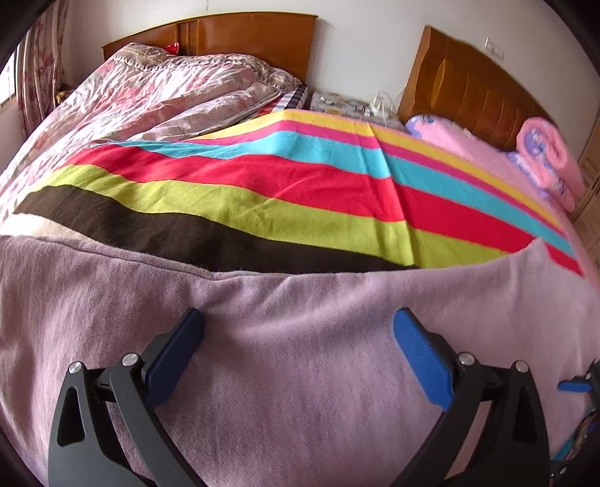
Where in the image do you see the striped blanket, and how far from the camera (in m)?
[262, 195], 0.184 m

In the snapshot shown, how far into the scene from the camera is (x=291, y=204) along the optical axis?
18.4cm

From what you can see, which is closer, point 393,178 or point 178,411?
point 178,411

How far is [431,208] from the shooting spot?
21.5cm

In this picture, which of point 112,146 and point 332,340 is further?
point 112,146

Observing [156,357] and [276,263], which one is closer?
[156,357]

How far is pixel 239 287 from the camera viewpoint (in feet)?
0.377

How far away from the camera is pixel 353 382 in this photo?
99 millimetres

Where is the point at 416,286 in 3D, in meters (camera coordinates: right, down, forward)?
(0.073, 0.024, 0.129)

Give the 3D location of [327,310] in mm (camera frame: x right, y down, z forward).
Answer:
(15, 34, 120)

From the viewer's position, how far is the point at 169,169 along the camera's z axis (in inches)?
7.72

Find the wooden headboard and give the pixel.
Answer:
[247, 33]

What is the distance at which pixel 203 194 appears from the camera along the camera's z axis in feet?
0.545

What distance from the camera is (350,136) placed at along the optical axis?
284 mm

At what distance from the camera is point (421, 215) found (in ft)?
0.672

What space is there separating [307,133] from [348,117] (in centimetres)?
81.9

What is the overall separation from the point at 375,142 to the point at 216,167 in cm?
21.2

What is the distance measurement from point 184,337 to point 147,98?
1.159 metres

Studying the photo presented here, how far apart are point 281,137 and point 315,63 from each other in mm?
1222
